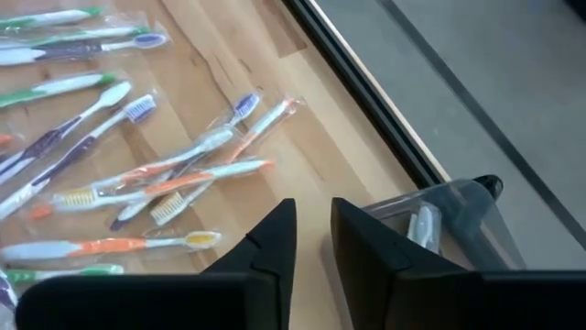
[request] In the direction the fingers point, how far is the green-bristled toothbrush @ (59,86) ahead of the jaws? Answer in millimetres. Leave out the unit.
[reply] 200
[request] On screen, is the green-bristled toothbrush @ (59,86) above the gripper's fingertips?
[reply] yes
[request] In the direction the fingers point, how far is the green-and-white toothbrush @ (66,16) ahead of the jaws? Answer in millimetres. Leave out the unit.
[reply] 253
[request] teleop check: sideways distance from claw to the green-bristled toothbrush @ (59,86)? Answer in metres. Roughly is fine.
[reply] 0.24 to the left
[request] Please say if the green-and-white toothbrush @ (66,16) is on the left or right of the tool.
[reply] left
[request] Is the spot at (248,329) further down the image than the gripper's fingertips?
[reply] yes
